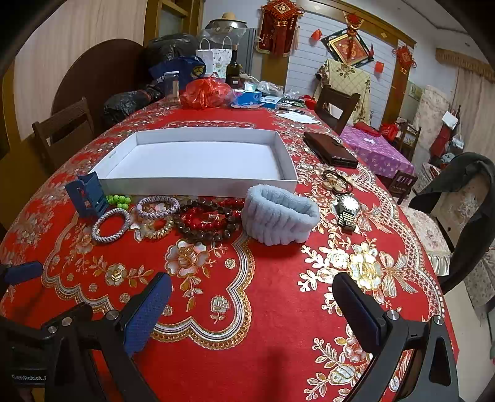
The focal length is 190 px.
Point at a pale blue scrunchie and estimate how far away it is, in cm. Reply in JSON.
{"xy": [280, 216], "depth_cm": 17.8}
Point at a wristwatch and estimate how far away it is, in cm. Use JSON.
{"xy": [347, 208], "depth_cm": 24.6}
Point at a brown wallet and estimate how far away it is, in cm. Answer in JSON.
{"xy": [329, 150], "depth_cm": 38.2}
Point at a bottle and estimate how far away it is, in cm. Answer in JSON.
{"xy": [234, 70], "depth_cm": 79.2}
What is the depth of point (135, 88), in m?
1.024
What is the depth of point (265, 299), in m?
0.160
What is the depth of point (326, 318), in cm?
14.7
